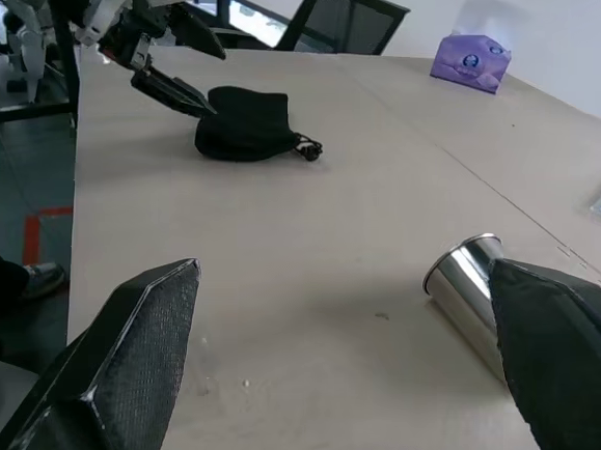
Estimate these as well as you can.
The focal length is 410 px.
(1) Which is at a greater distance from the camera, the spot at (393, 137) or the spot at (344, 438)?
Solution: spot at (393, 137)
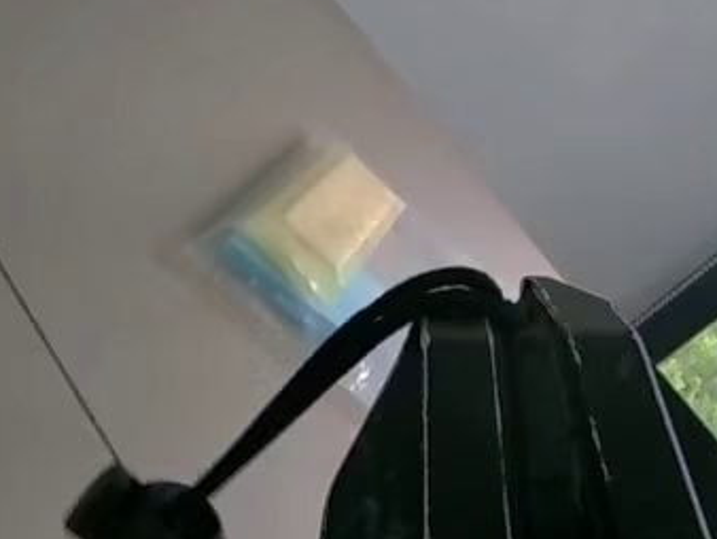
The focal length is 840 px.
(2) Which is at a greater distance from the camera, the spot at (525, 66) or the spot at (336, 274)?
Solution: spot at (525, 66)
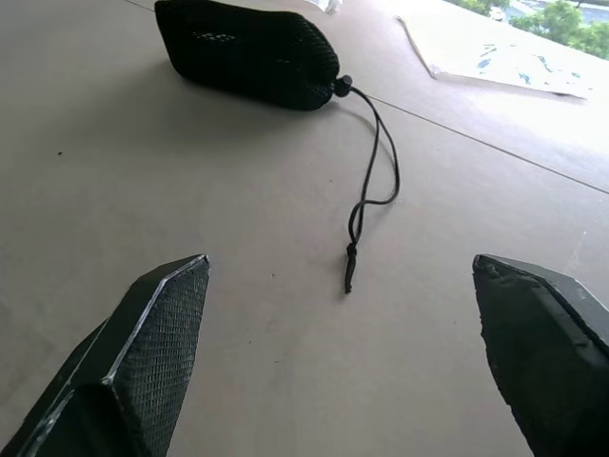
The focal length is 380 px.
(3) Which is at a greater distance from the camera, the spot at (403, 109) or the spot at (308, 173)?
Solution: spot at (403, 109)
